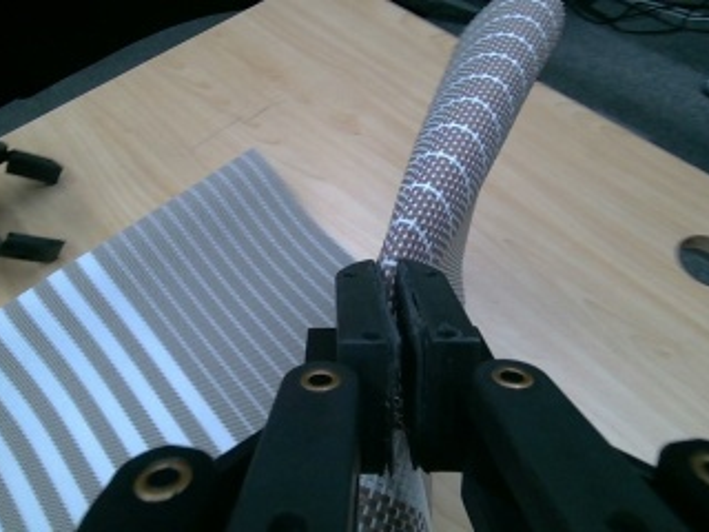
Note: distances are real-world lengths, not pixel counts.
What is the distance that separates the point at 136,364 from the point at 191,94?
29.7cm

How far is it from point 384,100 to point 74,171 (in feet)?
1.00

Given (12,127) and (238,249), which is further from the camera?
(12,127)

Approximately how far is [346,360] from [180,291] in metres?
0.31

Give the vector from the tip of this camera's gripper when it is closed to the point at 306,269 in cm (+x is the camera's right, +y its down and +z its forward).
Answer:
(-4.4, -0.4, 26.8)

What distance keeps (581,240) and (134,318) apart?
354mm

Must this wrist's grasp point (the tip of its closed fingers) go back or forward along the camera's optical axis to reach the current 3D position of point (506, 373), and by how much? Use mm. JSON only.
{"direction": "back", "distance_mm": 40}

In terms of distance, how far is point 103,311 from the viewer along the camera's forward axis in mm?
346

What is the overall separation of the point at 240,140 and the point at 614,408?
1.254 ft

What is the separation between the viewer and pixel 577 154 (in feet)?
1.46

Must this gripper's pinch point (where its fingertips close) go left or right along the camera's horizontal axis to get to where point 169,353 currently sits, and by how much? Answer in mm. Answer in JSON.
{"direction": "left", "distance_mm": 140}

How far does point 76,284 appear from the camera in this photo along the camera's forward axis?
34.3 centimetres

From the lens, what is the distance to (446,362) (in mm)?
77

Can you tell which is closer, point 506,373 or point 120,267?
point 506,373

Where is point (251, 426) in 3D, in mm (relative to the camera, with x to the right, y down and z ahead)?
(-68, 107, 318)

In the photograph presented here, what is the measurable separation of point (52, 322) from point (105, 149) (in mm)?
199

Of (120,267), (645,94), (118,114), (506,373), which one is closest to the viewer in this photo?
(506,373)

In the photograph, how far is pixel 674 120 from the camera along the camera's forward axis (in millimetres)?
1370

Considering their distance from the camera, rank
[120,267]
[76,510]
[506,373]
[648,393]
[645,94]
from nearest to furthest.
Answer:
[506,373], [76,510], [648,393], [120,267], [645,94]

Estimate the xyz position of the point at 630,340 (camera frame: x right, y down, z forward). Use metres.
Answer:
(0.198, 0.053, 0.348)

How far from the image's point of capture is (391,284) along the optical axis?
117 mm

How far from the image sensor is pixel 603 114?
139.4 cm

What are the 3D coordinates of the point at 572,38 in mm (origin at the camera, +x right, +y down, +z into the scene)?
(714, -744, 1581)

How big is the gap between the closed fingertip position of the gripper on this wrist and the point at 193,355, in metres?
0.27

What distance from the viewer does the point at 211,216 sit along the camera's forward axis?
0.38 metres

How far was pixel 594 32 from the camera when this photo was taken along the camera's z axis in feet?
5.23
